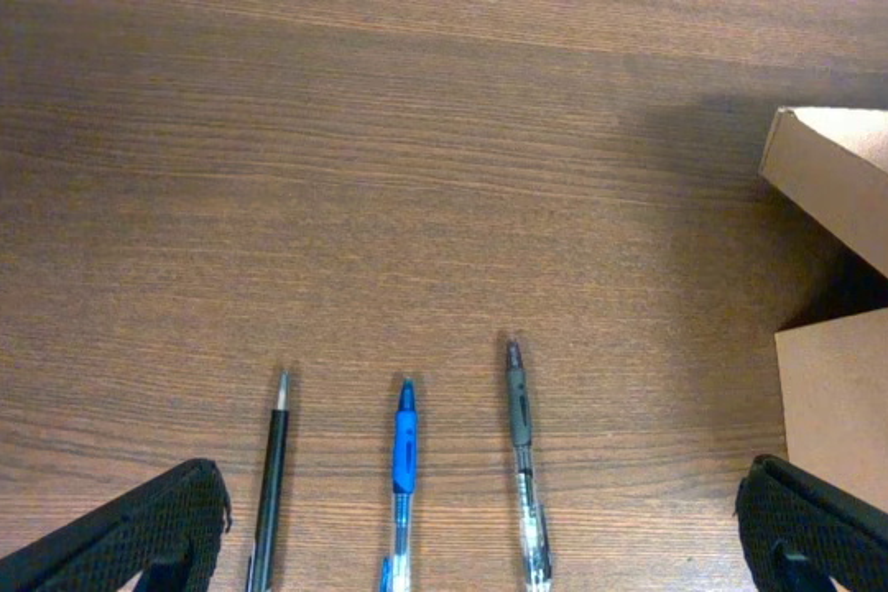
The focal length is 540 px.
Between the blue pen near (x=407, y=416) and the black pen near (x=260, y=564), which object is the farther one from the gripper's fingertips? black pen
To line up with the grey pen near (x=533, y=517), should the gripper sidestep left or right? right
The grey pen near (x=533, y=517) remains still. In the picture, must the blue pen near (x=407, y=416) travel down or up to get to it? down
